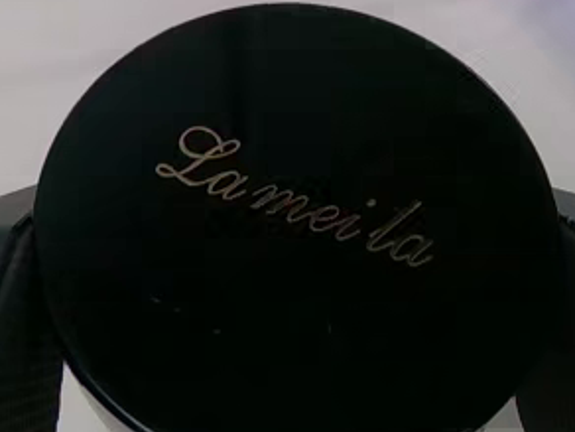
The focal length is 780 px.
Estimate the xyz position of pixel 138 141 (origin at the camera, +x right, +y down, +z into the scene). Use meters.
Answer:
(-0.015, -0.008, 0.076)

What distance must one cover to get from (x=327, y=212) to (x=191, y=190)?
0.013m

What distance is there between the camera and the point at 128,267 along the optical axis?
72 millimetres

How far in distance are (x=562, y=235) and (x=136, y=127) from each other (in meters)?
0.044

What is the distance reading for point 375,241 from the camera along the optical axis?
0.076 metres

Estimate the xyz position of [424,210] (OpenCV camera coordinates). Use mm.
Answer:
(13, -1, 77)

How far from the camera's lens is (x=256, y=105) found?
0.258ft

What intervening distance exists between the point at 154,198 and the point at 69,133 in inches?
0.44

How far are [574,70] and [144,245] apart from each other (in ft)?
0.633

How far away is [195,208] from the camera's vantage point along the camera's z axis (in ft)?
0.245

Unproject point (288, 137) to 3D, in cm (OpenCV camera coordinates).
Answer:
(0.0, -0.8, 7.8)

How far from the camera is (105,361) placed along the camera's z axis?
0.069 m

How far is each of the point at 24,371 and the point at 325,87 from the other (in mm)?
40

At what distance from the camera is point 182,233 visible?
0.242 ft

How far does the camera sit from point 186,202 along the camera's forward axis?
7.5 cm

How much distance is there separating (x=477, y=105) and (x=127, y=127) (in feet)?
0.117

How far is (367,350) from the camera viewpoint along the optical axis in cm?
7.2

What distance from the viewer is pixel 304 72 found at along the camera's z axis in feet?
0.262
